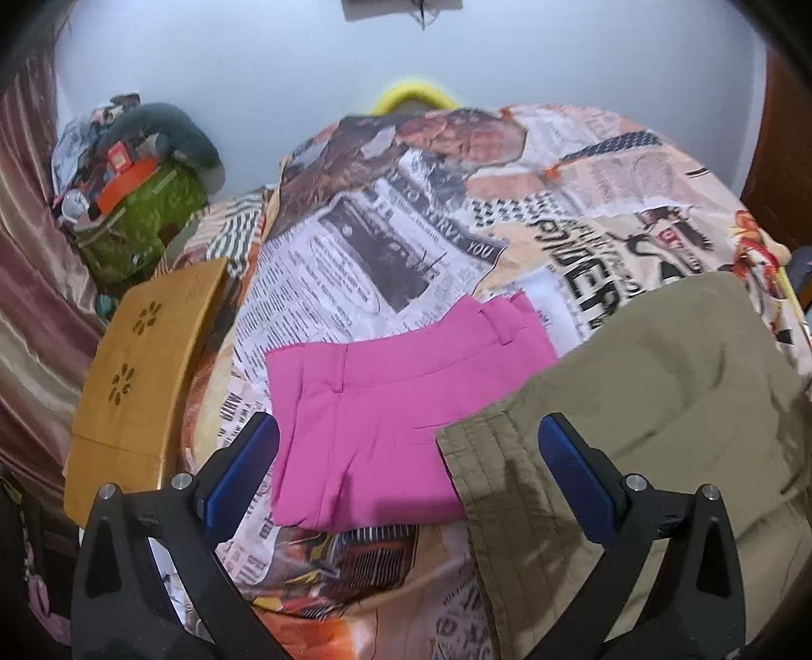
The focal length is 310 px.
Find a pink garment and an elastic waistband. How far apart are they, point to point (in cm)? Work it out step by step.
Pink garment: pixel (359, 413), depth ≈ 24.9 cm
Elastic waistband: pixel (472, 326), depth ≈ 27.1 cm
Difference in the image plane ≈ 12.0 cm
Depth difference = 27.1 - 24.9 = 2.2 cm
Distance = sqrt(difference in the image plane^2 + depth difference^2) = sqrt(12.0^2 + 2.2^2) = 12.2 cm
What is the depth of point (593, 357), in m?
0.17
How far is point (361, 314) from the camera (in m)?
0.33
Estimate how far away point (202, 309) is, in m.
0.41
